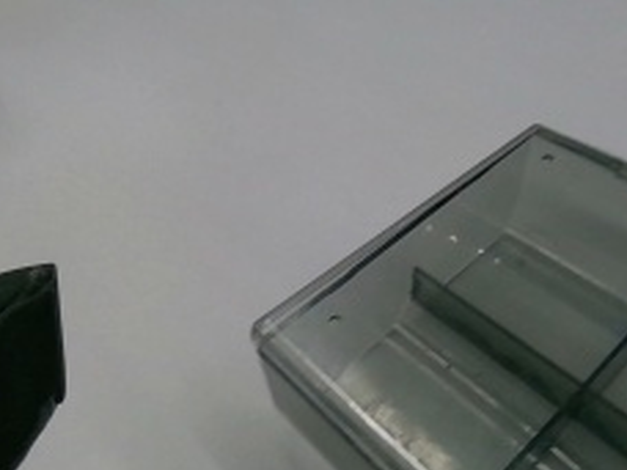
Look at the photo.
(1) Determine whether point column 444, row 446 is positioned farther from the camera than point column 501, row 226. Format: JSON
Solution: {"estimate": false}
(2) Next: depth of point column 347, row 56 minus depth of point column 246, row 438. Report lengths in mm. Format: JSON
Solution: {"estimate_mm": 142}
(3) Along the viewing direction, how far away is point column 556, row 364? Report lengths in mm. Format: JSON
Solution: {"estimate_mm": 195}
